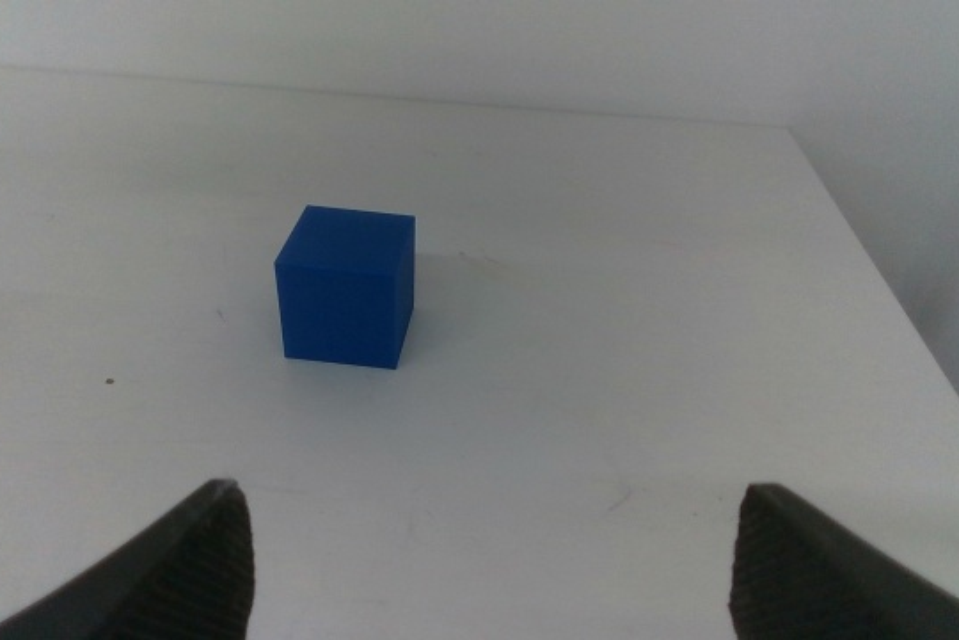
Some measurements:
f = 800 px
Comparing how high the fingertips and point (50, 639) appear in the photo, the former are higher.
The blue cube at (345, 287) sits 233 millimetres from the gripper's fingertips.
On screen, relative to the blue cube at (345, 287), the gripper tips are lower.
